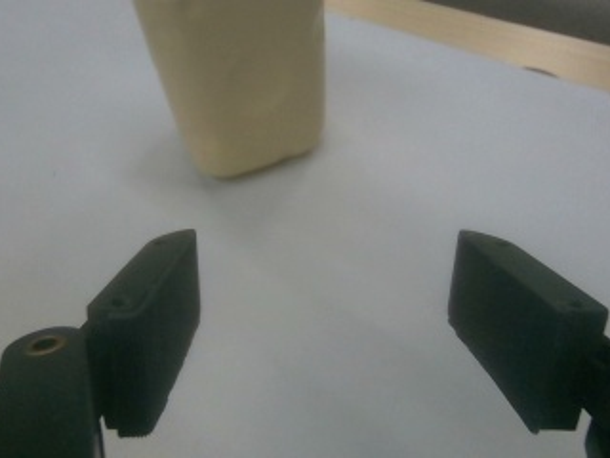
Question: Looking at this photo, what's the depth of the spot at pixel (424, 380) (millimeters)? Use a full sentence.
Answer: The spot at pixel (424, 380) lies at roughly 179 millimeters from the camera.

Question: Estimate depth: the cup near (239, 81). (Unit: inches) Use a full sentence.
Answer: Along the camera's viewing axis, the cup near (239, 81) is 7.6 inches out.

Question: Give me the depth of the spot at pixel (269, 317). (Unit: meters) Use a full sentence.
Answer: Seen from the camera, the spot at pixel (269, 317) lies at a depth of 0.198 meters.

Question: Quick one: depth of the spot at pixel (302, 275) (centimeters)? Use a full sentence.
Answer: The spot at pixel (302, 275) is at a depth of 21.1 centimeters.

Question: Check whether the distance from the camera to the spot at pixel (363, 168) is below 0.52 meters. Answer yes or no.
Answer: Yes

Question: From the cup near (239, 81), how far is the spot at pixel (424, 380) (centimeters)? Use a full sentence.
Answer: Measured in 3D, the distance from the cup near (239, 81) to the spot at pixel (424, 380) is 15.8 centimeters.

